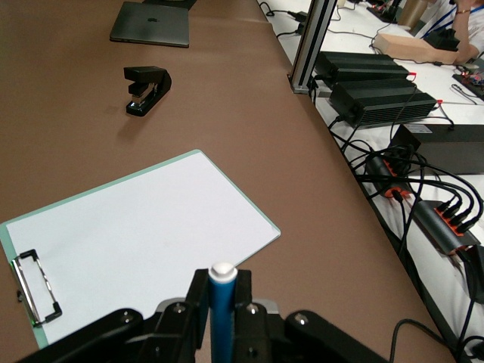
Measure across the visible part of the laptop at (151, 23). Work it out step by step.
Physical size ~ 21.2 cm
Edges: (115, 20), (188, 27)
Size in pixels = sqrt((188 - 115)**2 + (27 - 20)**2) = 73 px
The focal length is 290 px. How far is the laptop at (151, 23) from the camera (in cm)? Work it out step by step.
Distance from the camera = focal length * physical size / size in pixels = 290 * 21.2 / 73 = 84.2 cm
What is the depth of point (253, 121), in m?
0.624
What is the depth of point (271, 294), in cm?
36.7
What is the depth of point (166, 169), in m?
0.484
